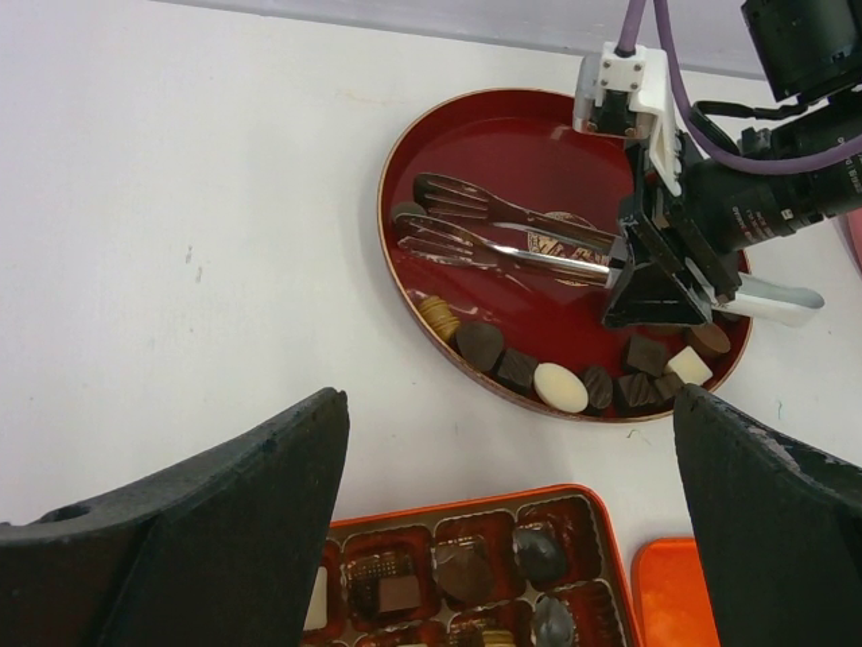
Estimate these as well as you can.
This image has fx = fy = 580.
<question>Does the chocolate at (477, 337) sit sideways between the orange lid at (672, 599) and the image's right edge?</question>
<answer>No.</answer>
<question>In top-left-origin pixel coordinates, is the y of the orange lid at (672, 599) minus the y of the chocolate at (477, 337) positive or negative?</question>
<answer>Positive.</answer>
<question>If a sheet were pulled sideways across the picture so it covered the orange lid at (672, 599) before the chocolate at (477, 337), which side would it come from, left or right?</question>
<answer>Right.</answer>
